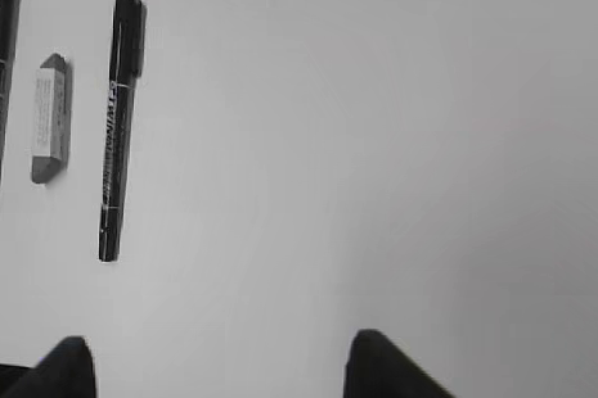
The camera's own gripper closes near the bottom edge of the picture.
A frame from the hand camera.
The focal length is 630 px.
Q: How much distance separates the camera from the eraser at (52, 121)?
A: 0.315 m
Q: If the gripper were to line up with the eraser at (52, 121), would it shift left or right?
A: Left
